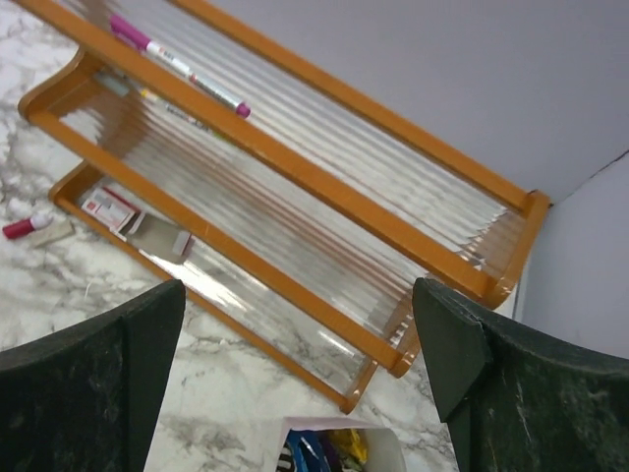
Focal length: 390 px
| deeper of point column 167, row 310 and point column 397, row 194 | Point column 397, row 194 |
| point column 476, row 241 rearward offset from point column 130, row 439 | 19 centimetres |
| point column 167, row 310 to point column 476, row 241 straight line | 24 centimetres |
| point column 477, row 237 depth value | 29 centimetres |
| true distance point column 477, row 237 to point column 305, row 333 | 30 centimetres |
| point column 269, row 199 observed depth | 60 centimetres |
| line length point column 130, row 439 to point column 397, row 194 | 24 centimetres |
| measured depth of point column 305, row 333 | 52 centimetres |
